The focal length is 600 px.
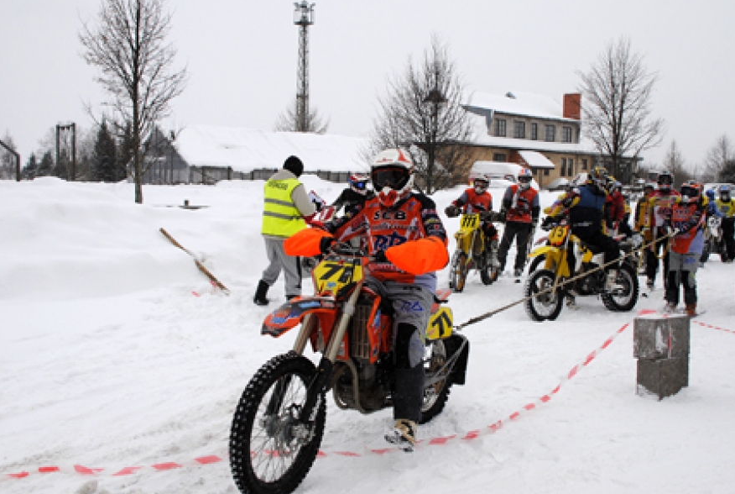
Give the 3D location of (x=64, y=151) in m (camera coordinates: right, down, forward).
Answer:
(-24.82, -7.79, 50.25)

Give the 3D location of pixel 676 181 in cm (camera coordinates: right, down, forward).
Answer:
(3272, -688, 6268)

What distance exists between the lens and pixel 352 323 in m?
3.86

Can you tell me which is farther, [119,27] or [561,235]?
[119,27]

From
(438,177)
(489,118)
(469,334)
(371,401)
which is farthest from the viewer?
(489,118)

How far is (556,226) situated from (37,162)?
280ft

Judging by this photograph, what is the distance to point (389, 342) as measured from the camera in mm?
4054

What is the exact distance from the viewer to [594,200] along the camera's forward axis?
911 centimetres

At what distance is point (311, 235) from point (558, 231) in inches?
238

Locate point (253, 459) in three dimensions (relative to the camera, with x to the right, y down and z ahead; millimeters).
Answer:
(-629, 1175, 3349)

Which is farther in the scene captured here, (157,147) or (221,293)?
(157,147)

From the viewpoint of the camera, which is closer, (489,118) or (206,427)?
(206,427)

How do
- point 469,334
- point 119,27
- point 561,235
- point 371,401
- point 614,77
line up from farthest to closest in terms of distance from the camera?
point 614,77 > point 119,27 > point 561,235 > point 469,334 > point 371,401

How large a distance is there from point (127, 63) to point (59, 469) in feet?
54.7

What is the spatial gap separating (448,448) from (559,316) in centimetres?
535

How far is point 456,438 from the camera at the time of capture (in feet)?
14.5

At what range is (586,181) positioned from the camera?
933 centimetres

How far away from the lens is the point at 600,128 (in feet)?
103

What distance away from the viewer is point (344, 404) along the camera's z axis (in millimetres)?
4006

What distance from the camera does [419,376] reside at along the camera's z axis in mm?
3987

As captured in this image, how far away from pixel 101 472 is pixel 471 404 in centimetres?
288

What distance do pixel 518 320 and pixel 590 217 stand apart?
6.52 feet

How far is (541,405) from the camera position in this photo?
5.10 m
